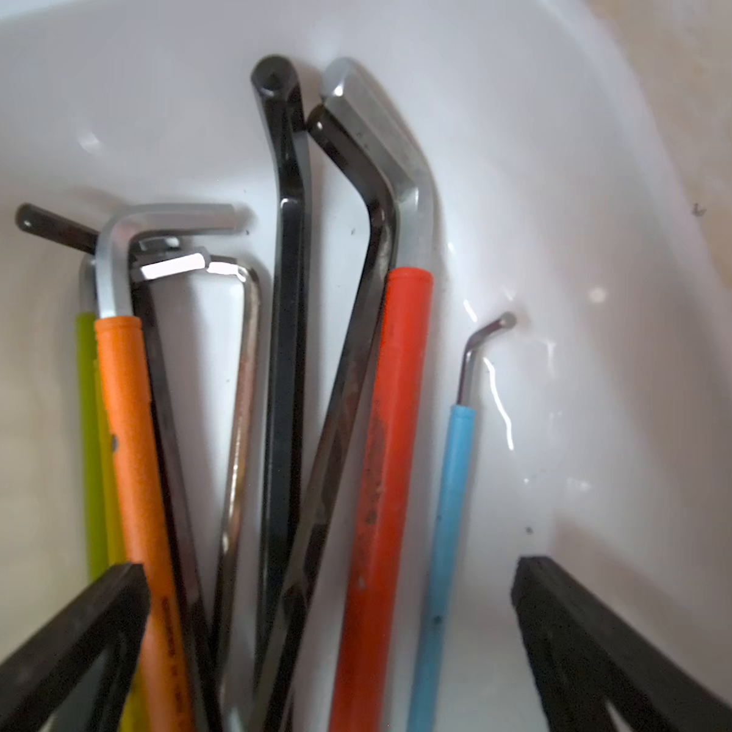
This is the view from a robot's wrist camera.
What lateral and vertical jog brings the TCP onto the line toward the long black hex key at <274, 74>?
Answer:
Left by 0.6 inches; up by 4.0 inches
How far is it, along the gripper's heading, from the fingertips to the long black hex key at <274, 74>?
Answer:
Approx. 2.6 inches
